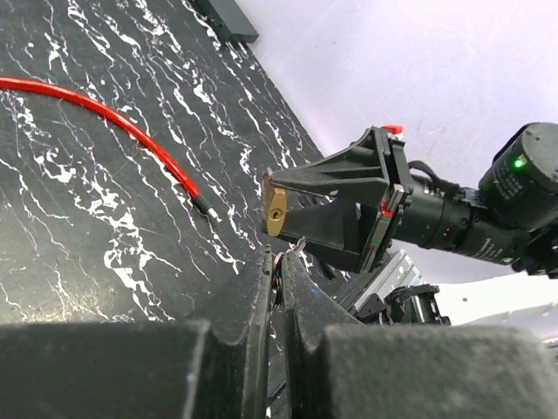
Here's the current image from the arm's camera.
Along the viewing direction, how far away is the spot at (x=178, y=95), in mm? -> 617
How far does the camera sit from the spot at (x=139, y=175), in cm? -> 49
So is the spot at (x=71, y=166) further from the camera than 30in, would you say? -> No.
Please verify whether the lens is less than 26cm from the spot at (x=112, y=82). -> No.
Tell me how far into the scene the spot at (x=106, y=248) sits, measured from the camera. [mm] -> 415
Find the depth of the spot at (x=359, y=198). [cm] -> 26
